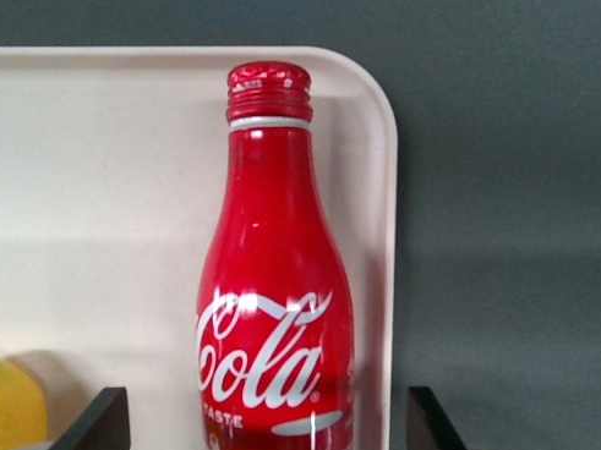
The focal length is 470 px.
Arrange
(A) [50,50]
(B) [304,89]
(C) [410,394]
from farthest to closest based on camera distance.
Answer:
(A) [50,50] → (B) [304,89] → (C) [410,394]

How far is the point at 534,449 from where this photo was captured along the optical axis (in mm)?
190

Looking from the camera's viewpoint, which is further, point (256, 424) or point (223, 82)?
point (223, 82)

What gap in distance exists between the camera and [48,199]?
0.630 ft

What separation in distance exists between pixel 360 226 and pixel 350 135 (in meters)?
0.037

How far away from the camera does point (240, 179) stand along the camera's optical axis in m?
0.152

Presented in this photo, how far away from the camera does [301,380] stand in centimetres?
14.1

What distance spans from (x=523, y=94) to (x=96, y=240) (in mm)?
182

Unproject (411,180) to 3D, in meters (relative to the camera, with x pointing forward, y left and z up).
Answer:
(0.190, -0.045, 0.018)

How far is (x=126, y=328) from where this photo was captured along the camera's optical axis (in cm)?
19.2

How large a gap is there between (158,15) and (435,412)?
177 mm

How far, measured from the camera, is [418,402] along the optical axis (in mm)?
125

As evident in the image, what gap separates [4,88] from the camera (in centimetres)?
19.2

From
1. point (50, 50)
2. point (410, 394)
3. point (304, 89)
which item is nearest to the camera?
point (410, 394)

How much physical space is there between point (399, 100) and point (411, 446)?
127mm

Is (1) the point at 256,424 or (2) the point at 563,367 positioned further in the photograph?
(2) the point at 563,367

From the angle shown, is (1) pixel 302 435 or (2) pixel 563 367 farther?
(2) pixel 563 367

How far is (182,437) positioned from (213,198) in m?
0.099

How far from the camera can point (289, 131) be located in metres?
0.151

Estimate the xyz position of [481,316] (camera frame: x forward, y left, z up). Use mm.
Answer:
(190, -73, -37)

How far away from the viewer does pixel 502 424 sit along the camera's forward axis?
19.1cm

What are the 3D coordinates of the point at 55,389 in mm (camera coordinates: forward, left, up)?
(192, 102, -69)
